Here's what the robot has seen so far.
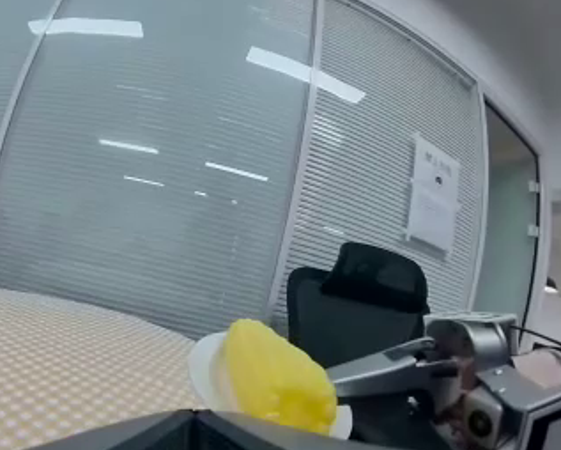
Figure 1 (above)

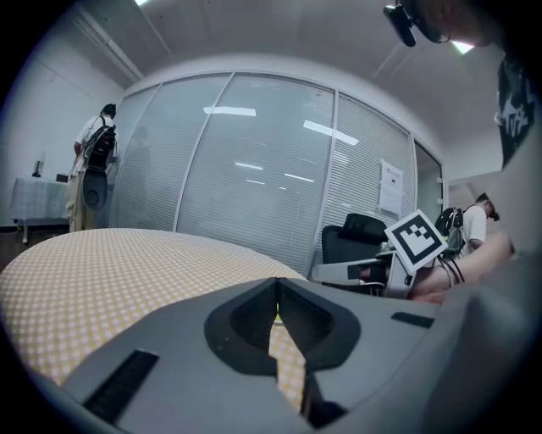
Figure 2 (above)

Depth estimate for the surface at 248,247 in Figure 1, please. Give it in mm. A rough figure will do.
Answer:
913 millimeters
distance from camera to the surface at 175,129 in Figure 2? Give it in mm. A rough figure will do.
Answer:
878 millimeters
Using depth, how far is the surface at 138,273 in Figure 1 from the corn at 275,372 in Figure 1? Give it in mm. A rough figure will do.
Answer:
772 millimeters
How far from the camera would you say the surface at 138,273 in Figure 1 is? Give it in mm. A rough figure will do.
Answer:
755 millimeters
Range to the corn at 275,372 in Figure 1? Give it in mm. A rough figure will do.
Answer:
126 millimeters
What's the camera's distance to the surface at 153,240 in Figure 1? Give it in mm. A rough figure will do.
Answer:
787 millimeters
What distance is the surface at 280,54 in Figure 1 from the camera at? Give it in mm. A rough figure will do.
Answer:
1070 millimeters
